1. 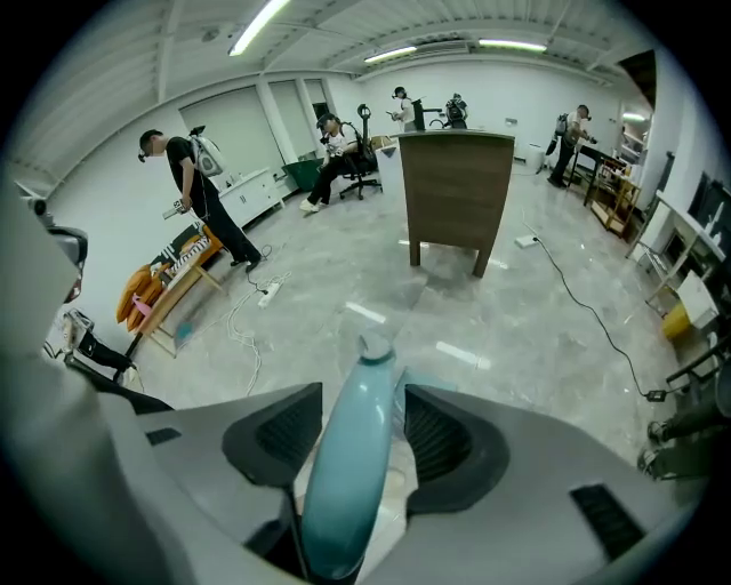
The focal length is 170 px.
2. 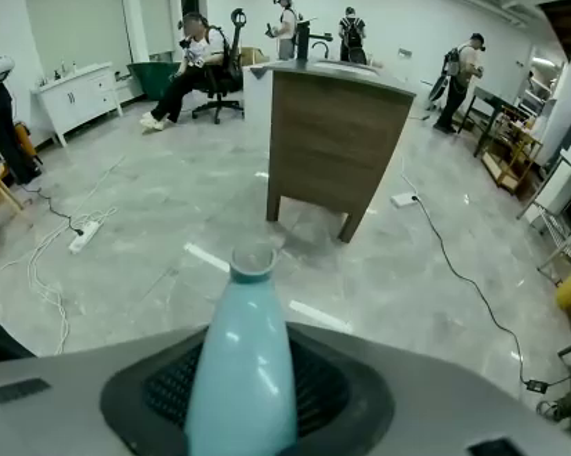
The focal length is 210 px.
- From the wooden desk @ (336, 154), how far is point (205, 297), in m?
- around 0.78m
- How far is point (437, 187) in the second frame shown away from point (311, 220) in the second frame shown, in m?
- around 1.24m
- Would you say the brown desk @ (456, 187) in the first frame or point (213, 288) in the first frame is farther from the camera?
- point (213, 288) in the first frame
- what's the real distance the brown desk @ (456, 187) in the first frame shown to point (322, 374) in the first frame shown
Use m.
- around 1.07m
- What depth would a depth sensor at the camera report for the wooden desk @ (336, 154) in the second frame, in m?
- around 0.76m
